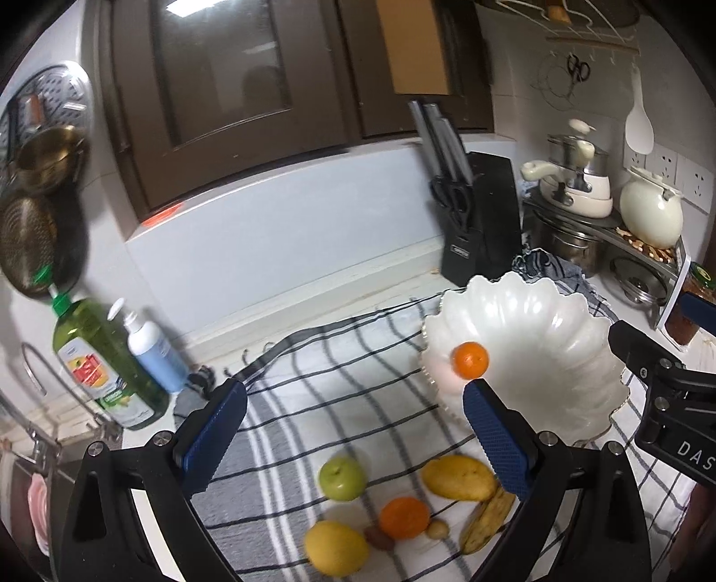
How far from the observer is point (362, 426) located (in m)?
0.31

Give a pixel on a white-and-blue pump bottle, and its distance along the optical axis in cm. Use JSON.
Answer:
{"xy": [155, 354], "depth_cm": 32.5}

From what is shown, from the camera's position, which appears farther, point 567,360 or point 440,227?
point 440,227

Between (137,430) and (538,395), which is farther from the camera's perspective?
(137,430)

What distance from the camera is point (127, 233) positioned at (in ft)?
0.98

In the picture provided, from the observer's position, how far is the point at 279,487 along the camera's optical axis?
257 millimetres

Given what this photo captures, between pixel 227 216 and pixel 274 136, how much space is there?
13.8cm

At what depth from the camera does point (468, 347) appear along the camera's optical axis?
31.4cm

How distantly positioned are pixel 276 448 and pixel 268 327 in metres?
0.21

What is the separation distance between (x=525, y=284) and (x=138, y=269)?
1.947 feet

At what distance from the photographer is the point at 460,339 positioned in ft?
1.20

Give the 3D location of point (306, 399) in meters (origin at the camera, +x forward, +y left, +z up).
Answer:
(0.352, 0.065, -0.128)

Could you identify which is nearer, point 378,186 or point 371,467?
point 371,467

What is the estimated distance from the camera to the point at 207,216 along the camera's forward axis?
1.100 feet

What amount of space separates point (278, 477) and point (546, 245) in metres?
0.62

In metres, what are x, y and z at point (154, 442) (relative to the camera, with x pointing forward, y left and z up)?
(0.059, 0.060, -0.042)

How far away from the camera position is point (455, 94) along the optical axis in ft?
1.45

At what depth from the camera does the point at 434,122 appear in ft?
0.97
